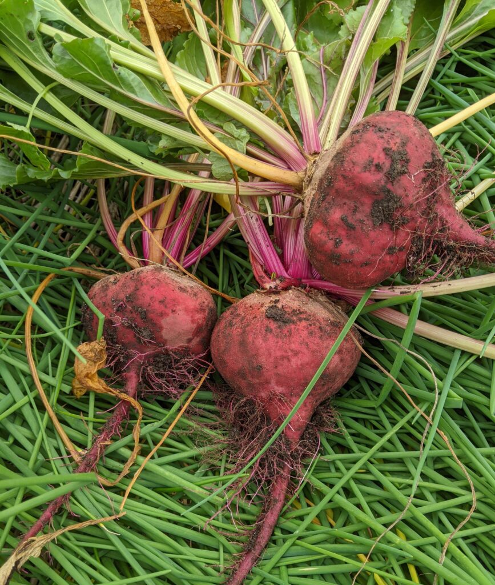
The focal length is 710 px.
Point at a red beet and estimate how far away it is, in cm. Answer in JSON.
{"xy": [145, 345], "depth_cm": 42.1}
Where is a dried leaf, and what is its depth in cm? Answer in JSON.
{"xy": [100, 387], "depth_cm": 40.4}
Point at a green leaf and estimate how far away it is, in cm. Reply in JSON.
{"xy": [104, 70], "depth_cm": 38.3}
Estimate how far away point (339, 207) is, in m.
0.366
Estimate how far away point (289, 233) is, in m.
0.430
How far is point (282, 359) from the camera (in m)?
0.391
